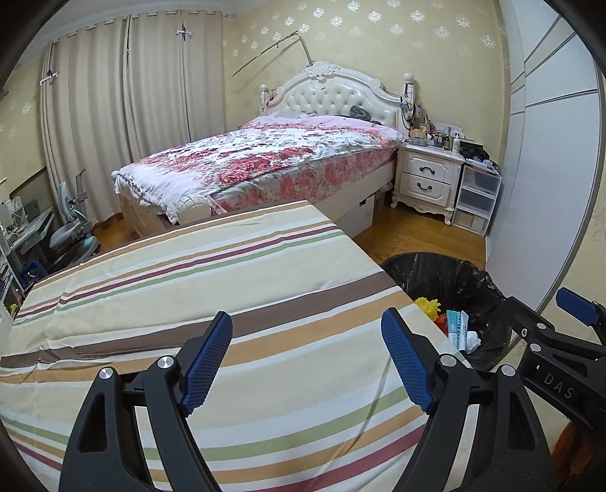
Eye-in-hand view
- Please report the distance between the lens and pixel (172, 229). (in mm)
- ~405 mm.
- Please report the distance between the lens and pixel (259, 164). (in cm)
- ~75.0 cm.
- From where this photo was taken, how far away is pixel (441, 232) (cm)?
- ~151.5 cm.
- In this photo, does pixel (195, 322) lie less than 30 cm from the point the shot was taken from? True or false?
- True.
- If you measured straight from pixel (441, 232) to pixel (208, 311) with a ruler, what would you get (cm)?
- ~170.8 cm.
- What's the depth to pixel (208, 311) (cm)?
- ~23.8 cm.
